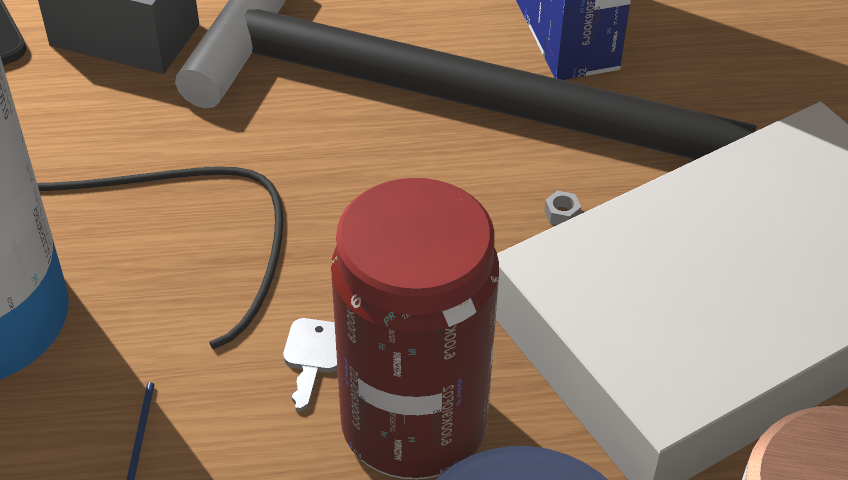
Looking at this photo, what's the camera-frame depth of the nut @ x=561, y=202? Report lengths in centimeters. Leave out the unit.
70.7
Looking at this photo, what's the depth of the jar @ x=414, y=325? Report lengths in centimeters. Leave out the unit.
51.6
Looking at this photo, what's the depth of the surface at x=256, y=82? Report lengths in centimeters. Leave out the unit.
77.0
